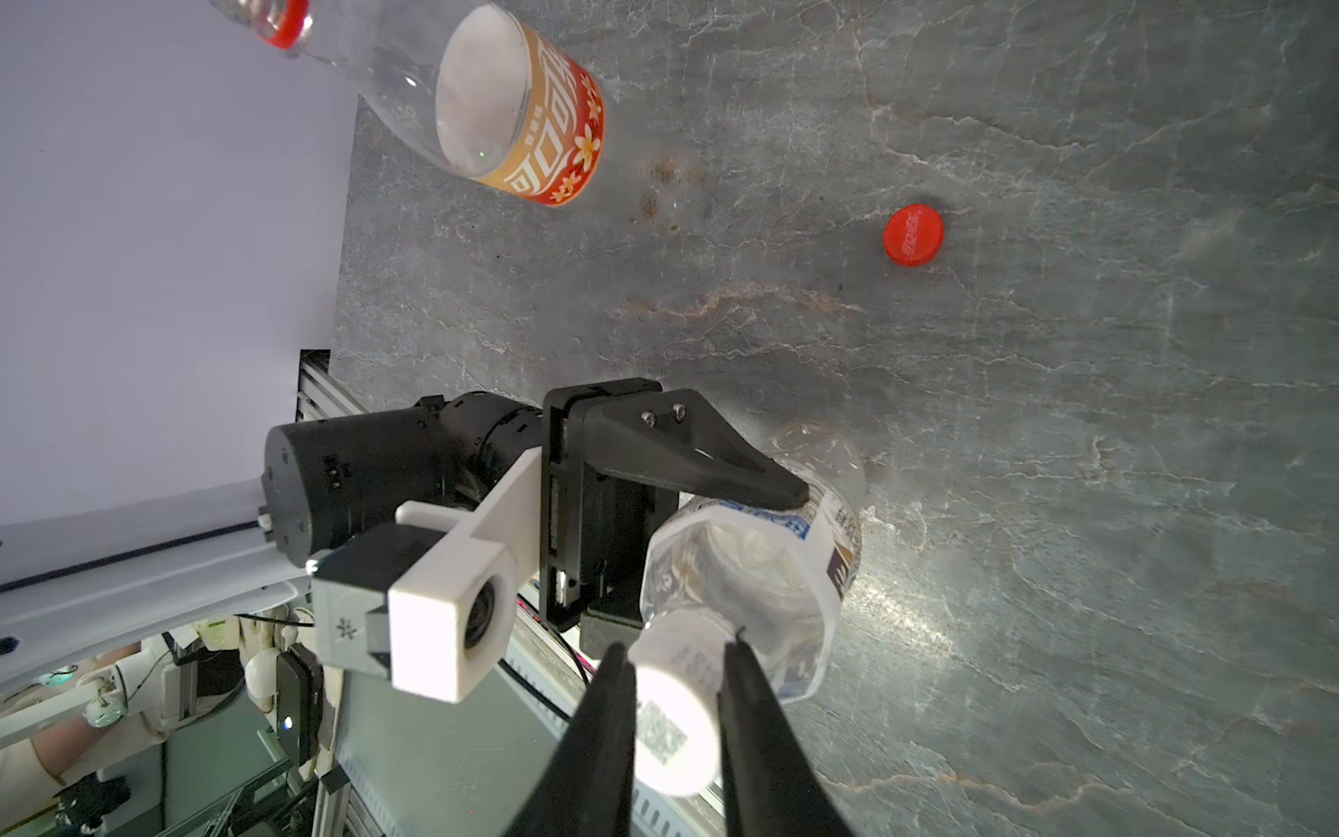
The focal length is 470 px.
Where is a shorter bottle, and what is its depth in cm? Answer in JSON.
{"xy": [788, 577], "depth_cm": 13.8}
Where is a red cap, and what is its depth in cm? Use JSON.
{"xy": [913, 234], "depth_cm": 25.0}
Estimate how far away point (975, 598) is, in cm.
25.9
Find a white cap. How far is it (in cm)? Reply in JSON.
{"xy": [676, 655], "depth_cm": 9.9}
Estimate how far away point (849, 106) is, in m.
0.27
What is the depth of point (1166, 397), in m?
0.21
